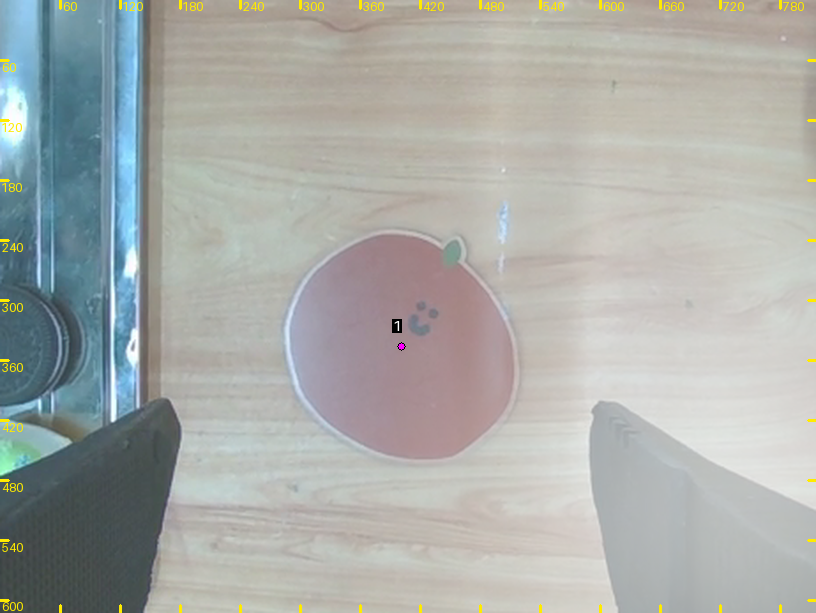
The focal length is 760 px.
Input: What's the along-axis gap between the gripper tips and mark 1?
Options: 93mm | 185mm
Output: 93mm
